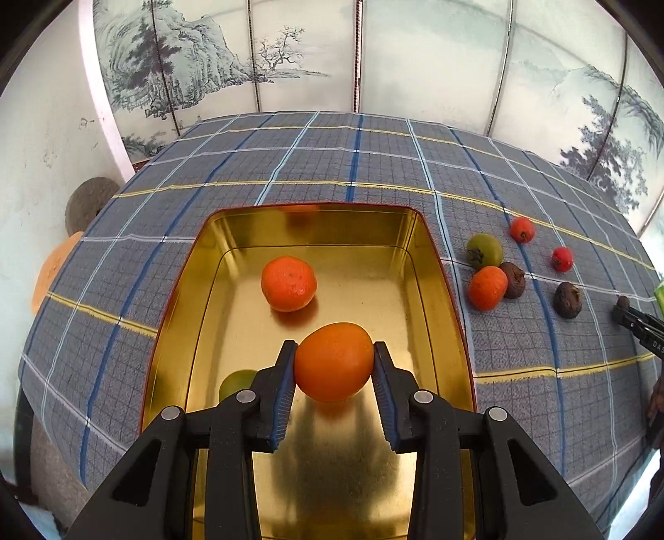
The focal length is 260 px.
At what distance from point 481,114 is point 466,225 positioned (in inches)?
29.98

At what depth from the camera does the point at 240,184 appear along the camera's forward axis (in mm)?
303

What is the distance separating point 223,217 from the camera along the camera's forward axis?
7.64 inches

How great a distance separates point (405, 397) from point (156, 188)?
1.426 ft

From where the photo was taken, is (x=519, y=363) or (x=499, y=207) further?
(x=499, y=207)

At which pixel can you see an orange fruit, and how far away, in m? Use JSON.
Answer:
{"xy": [334, 362], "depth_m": 0.099}

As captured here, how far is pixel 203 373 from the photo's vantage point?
0.525ft

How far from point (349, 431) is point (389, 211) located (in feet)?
0.538

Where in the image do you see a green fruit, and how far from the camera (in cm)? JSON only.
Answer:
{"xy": [237, 382], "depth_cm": 12.7}

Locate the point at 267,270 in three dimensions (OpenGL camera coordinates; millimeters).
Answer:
(-46, 8, -177)

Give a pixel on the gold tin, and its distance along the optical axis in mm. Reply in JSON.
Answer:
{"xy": [440, 291], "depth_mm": 157}

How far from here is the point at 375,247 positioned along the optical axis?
0.229 metres

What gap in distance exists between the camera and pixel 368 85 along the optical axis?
26.29 inches

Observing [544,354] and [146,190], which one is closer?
[544,354]

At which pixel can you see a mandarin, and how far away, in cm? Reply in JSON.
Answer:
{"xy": [488, 288], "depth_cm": 17.1}

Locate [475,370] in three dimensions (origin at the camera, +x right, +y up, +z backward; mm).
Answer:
(106, -66, -162)

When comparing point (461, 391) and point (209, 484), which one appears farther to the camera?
point (461, 391)

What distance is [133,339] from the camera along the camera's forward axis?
0.568 feet

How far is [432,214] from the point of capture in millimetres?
266

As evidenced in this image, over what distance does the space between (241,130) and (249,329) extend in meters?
0.451

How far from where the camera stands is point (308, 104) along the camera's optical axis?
81.6 cm
